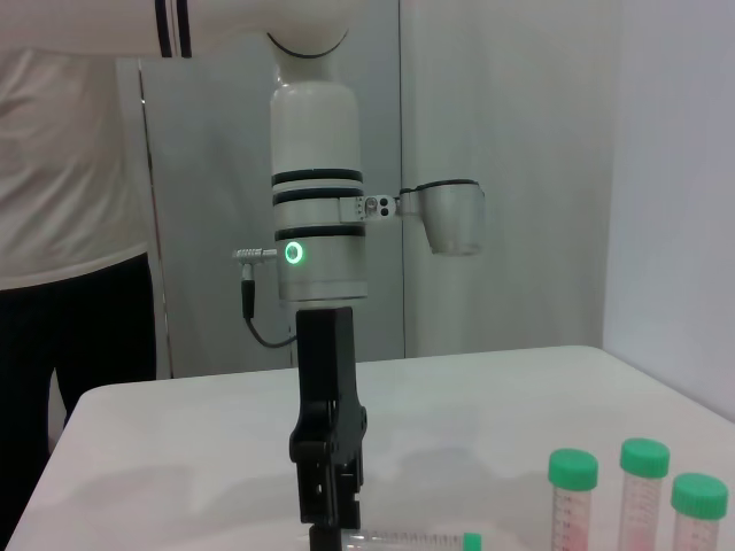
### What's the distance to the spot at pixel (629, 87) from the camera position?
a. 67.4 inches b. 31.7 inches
b. 31.7 inches

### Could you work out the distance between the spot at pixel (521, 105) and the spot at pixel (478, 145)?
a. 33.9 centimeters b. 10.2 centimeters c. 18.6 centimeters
c. 18.6 centimeters

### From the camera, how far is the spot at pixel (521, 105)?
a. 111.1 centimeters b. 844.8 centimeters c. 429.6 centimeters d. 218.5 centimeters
a. 111.1 centimeters

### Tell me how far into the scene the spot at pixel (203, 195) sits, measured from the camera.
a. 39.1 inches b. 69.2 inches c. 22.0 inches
b. 69.2 inches

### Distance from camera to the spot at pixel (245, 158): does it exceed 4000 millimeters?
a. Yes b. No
b. No

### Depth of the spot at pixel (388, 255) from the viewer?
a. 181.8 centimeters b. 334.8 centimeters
a. 181.8 centimeters

